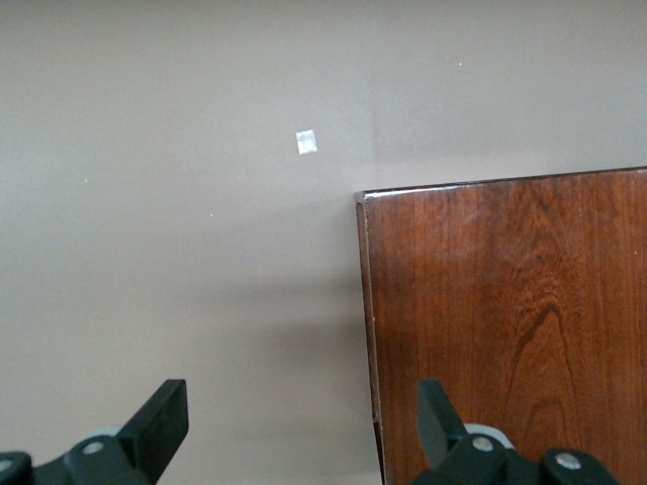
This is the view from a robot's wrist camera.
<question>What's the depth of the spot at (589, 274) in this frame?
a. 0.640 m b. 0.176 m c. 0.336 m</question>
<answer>c</answer>
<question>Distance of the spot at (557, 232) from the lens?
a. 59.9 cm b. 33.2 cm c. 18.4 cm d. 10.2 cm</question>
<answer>b</answer>
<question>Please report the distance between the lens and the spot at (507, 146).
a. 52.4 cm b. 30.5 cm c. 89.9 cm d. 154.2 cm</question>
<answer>a</answer>
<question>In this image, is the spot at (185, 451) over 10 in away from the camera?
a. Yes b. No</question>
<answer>a</answer>
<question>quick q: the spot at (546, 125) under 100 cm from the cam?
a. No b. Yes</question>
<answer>b</answer>
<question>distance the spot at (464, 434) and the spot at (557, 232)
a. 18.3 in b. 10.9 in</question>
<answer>b</answer>
